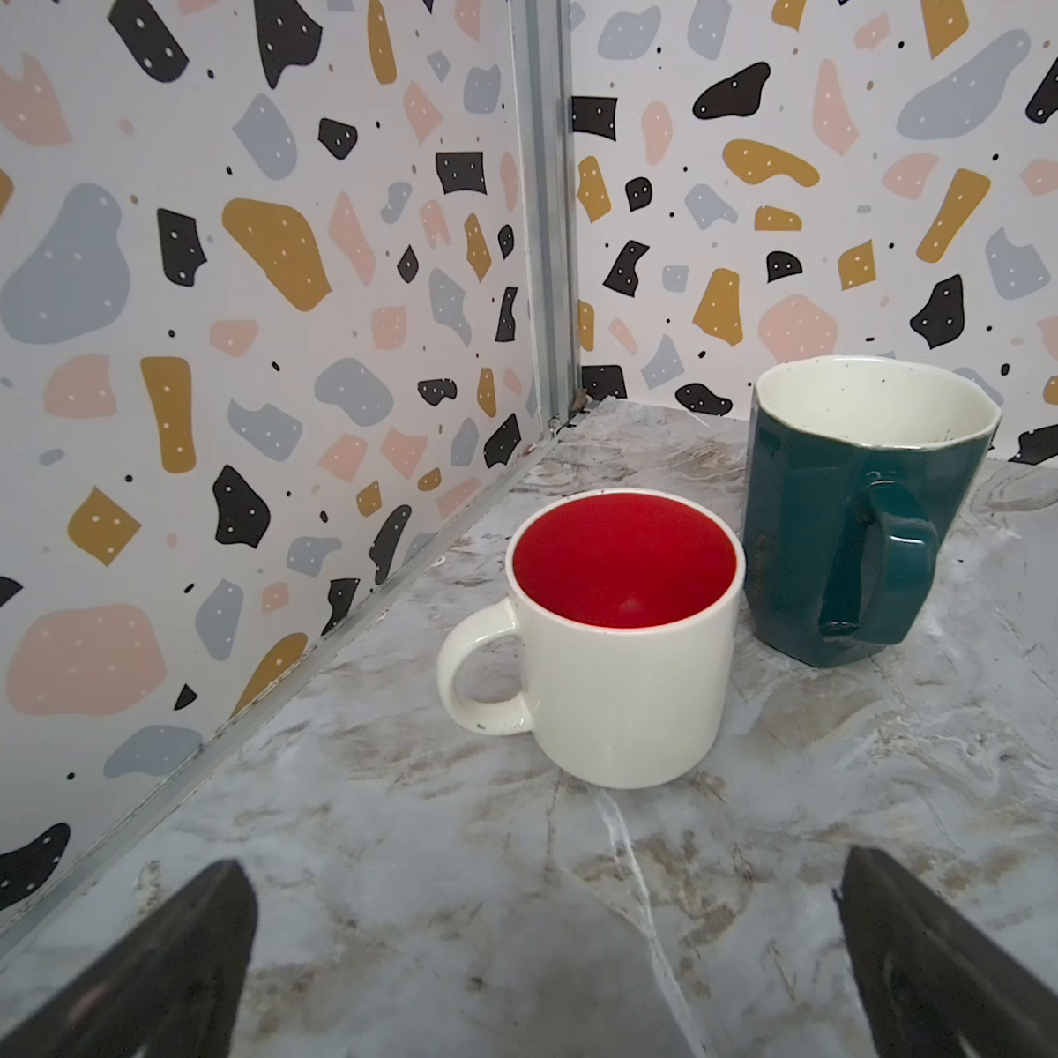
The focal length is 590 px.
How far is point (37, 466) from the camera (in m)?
0.233
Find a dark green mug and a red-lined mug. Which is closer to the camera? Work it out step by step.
Dark green mug: pixel (853, 541), depth ≈ 21.5 cm
Red-lined mug: pixel (623, 563), depth ≈ 25.2 cm
Compare the depths: 21.5 < 25.2
Closer: dark green mug
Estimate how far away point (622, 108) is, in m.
0.424
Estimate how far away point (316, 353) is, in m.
0.334
